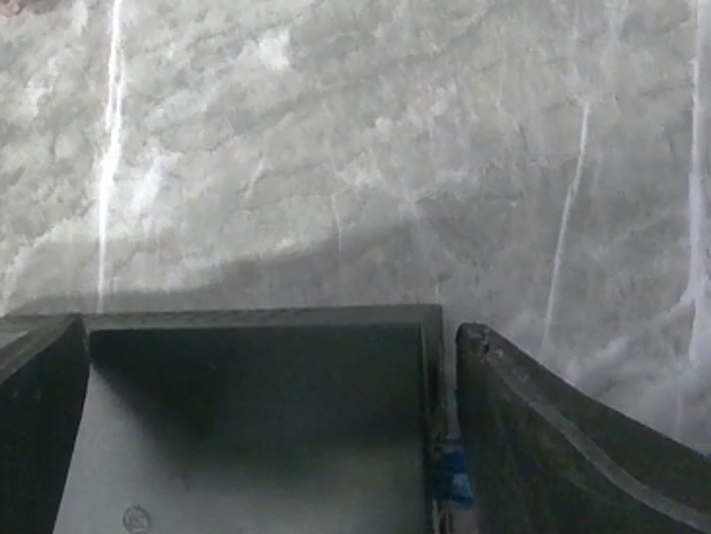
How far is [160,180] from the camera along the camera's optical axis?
175mm

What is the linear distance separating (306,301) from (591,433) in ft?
0.269

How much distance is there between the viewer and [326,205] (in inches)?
6.54

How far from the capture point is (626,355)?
0.155m

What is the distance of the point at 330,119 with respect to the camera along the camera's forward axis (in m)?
0.165

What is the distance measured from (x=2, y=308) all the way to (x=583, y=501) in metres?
0.145

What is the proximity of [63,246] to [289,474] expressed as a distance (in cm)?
7.6

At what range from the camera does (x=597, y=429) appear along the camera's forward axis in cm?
9.7

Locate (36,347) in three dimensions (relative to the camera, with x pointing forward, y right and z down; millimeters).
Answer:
(125, -48, 12)

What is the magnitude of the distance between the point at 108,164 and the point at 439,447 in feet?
0.296

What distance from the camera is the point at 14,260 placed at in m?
0.185

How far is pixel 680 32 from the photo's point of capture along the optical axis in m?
0.148

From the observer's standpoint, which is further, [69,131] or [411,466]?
[69,131]

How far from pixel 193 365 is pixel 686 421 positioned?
8.7cm

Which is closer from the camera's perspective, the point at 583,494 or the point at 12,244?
the point at 583,494

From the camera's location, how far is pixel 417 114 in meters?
0.160

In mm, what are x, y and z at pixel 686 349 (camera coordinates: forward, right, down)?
(152, 58, 14)

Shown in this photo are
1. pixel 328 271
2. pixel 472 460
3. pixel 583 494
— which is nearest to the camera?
pixel 583 494

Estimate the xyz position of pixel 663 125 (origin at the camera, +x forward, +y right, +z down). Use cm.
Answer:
(15.0, 5.3, -2.5)

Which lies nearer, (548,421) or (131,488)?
(548,421)

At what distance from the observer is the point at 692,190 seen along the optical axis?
0.492 ft

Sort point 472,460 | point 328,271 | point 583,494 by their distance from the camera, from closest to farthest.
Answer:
1. point 583,494
2. point 472,460
3. point 328,271

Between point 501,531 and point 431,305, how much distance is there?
2.03 inches
